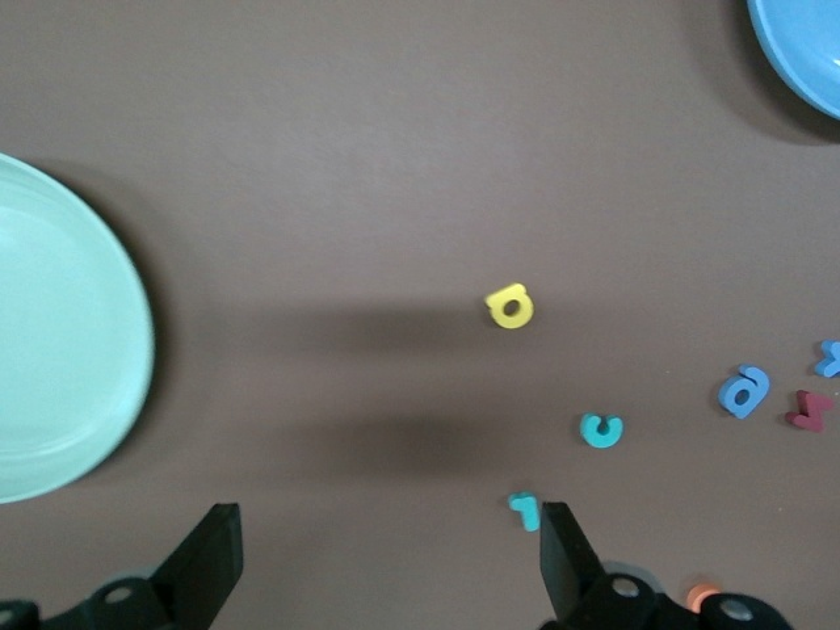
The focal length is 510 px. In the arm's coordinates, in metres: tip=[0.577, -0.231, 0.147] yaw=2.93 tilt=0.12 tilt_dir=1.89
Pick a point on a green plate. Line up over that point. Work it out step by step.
Green plate: at (54, 341)
Where the gripper would land: (391, 372)
Error right in the picture: about -0.195 m
Error up in the picture: about 0.028 m
Picture right, in the arm's axes = (cos(yaw), sin(yaw)) = (cos(2.93), sin(2.93)) = (-0.978, 0.210)
Picture up, in the arm's axes = (-sin(yaw), cos(yaw)) = (-0.210, -0.978)
Move = error right * picture right + error up * picture up = -0.195 * (-0.978, 0.210) + 0.028 * (-0.210, -0.978) = (0.185, -0.068) m
Target = tip + move = (0.577, -0.231) + (0.185, -0.068) = (0.762, -0.299) m
Distance to move = sqrt(0.185^2 + (-0.068)^2) = 0.197 m
Already lined up (within 0.02 m)? 0.197 >= 0.02, so no
